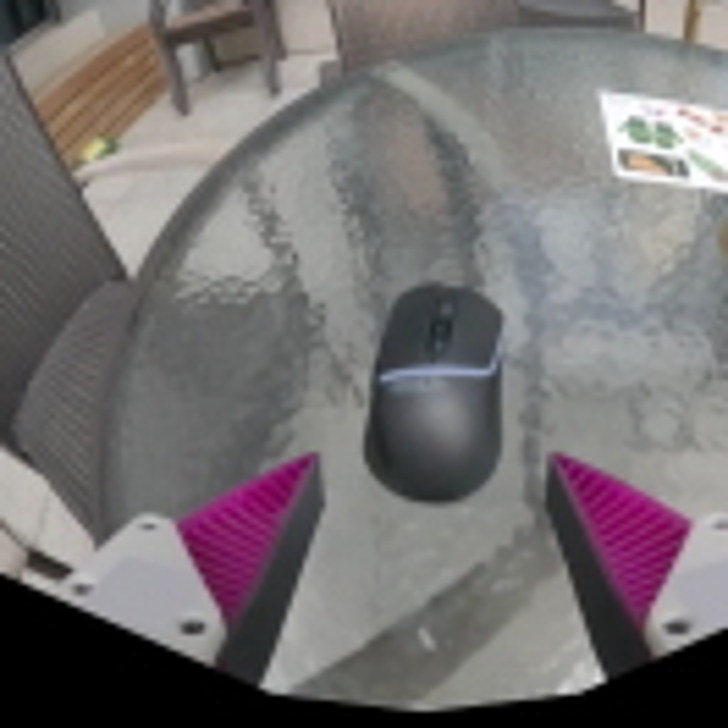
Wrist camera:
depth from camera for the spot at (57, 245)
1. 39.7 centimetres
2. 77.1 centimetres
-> 2
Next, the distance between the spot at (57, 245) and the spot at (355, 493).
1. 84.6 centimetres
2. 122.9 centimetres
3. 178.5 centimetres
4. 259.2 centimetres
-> 1
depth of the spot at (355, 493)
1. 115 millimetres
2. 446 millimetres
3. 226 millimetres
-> 3
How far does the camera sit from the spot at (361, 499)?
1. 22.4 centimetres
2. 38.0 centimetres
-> 1
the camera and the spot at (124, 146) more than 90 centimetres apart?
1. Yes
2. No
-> 1
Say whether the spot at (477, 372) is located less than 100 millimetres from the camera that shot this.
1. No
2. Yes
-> 1
